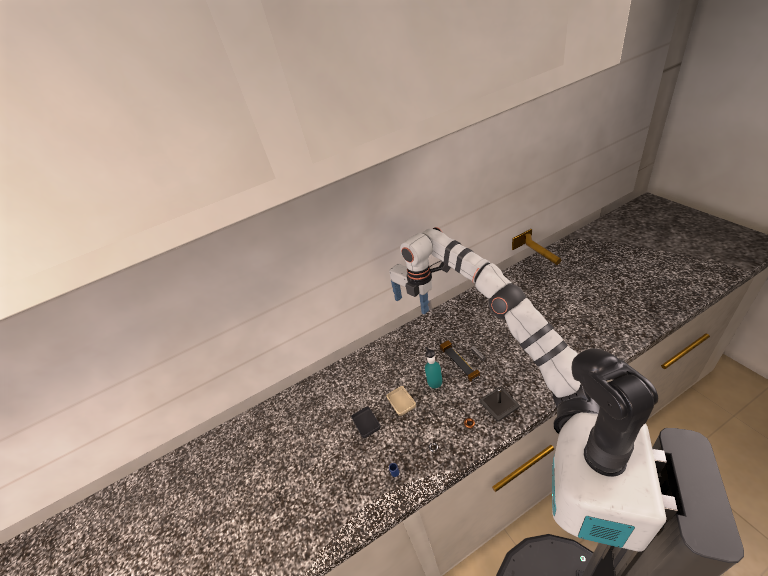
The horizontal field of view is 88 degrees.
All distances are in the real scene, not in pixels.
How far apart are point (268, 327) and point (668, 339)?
158.3 centimetres

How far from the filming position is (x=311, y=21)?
63.6 centimetres

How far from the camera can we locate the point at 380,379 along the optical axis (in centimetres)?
157.1

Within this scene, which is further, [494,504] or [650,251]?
[650,251]

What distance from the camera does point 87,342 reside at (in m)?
1.197

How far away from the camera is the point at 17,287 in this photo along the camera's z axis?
2.069 ft

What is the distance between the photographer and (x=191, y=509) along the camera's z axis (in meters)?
1.320

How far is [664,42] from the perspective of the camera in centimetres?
171.9

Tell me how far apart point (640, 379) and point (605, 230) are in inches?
65.03

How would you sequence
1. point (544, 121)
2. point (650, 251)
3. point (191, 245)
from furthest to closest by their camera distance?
point (650, 251), point (544, 121), point (191, 245)

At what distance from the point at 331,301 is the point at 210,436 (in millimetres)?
692

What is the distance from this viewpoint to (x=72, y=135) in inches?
22.32

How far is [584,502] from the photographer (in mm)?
676

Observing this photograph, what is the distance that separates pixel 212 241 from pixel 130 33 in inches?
28.85

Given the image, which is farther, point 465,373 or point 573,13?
point 465,373

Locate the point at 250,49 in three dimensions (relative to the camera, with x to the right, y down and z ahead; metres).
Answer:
(-0.208, -0.371, 0.616)

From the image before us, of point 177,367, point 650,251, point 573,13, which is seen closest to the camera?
point 573,13

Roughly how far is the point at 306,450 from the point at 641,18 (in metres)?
2.116

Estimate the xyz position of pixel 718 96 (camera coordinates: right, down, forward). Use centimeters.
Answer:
(153.8, -88.0, 182.1)

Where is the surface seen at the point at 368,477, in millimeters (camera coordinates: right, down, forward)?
(-51, 617, 1291)

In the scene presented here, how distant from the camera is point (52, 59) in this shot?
51.8 cm

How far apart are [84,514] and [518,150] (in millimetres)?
2110

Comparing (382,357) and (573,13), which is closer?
(573,13)
